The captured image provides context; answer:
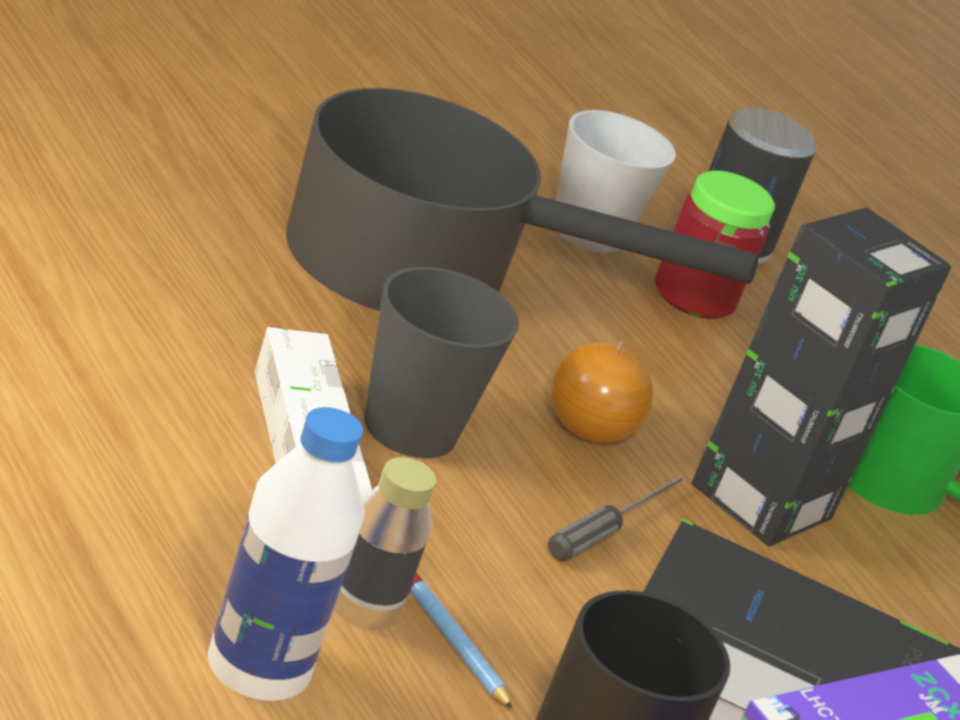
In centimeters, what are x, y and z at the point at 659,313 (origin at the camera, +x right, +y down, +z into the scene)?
(13.7, -3.6, 163.8)

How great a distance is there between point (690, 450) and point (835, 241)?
21.7 cm

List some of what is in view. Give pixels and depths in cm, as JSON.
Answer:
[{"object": "pen", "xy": [459, 641], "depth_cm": 123.1}, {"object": "screwdriver", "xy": [593, 528], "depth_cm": 134.6}]

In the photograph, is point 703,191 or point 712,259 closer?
point 712,259

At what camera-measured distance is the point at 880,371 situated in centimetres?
137.6

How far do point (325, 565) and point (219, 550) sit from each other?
157 millimetres

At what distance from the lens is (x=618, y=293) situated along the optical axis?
64.77 inches

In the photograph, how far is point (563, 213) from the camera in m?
1.515

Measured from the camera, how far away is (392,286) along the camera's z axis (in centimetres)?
137.1

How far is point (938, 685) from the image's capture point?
3.236ft

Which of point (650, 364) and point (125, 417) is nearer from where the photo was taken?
point (125, 417)

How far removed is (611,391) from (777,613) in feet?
0.648

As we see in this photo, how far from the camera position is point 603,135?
171.0cm

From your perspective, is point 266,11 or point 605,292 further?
point 266,11

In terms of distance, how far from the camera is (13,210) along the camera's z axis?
1.493 metres

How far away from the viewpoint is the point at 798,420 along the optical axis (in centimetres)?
137.8

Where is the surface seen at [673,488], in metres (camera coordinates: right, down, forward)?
(0.130, 0.086, 1.443)

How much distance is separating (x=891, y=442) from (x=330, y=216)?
0.420 m
